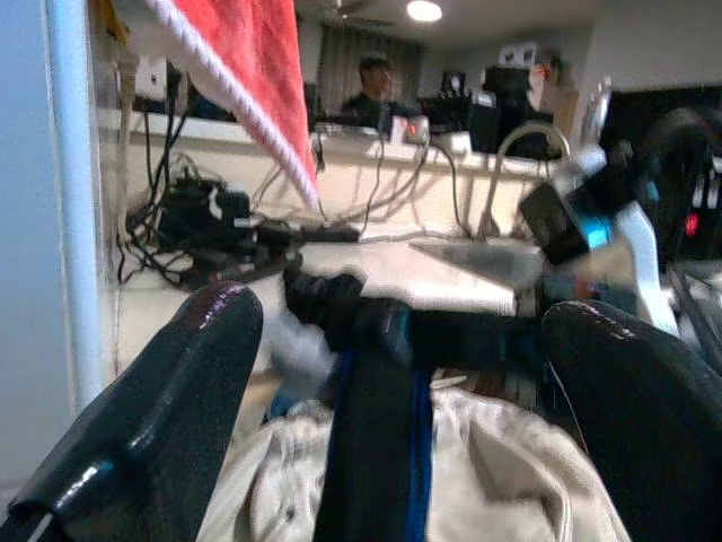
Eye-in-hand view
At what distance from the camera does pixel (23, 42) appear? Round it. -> Around 0.17 m.
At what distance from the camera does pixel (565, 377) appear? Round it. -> Around 0.09 m.
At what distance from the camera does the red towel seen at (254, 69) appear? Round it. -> Around 0.27 m.
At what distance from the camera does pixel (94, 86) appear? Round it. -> Around 0.21 m.
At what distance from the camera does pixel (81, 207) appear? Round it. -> Around 0.20 m.
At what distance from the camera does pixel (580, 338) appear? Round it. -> Around 0.09 m.
